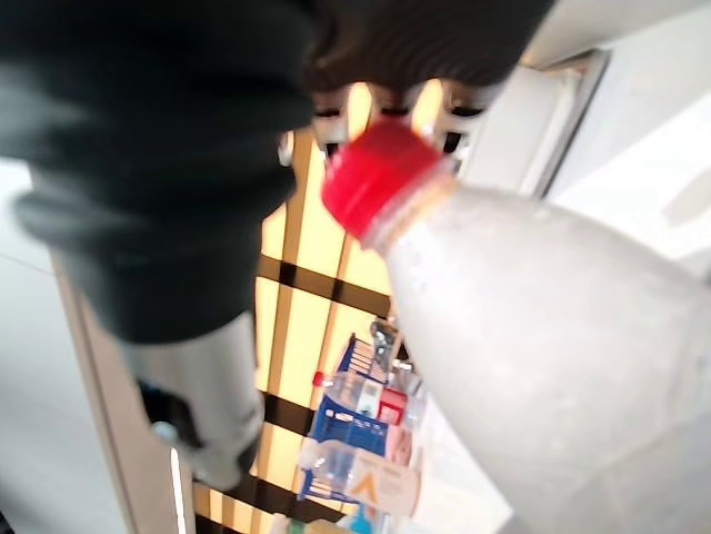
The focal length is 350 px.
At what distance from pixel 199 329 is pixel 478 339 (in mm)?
57

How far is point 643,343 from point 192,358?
8.3 cm

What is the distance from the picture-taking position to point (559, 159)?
393mm

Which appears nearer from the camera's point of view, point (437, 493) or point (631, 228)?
point (631, 228)

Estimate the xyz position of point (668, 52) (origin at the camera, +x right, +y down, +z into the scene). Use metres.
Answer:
(0.237, -0.165, 0.246)

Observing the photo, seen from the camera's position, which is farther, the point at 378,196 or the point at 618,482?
the point at 378,196

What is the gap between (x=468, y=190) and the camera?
0.293ft

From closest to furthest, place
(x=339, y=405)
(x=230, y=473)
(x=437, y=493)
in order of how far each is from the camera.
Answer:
(x=230, y=473) → (x=437, y=493) → (x=339, y=405)

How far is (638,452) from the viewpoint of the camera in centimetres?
6.0

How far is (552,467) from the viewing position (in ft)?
0.216

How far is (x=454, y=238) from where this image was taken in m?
0.083

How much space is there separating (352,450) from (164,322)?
0.518m

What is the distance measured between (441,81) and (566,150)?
38.0 centimetres

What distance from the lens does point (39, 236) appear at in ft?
0.180

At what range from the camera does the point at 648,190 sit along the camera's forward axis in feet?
0.751

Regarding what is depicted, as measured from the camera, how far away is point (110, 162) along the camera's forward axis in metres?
0.048

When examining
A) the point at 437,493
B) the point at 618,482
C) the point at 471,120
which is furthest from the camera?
the point at 437,493

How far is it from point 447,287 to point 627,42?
0.406m

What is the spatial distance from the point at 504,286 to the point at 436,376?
0.027 metres

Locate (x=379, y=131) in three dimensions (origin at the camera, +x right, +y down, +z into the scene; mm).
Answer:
(12, -43, 100)

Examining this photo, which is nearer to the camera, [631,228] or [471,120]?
[471,120]

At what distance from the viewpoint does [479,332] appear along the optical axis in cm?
7.5

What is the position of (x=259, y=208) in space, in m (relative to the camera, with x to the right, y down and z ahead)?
(-0.014, -0.013, 0.061)
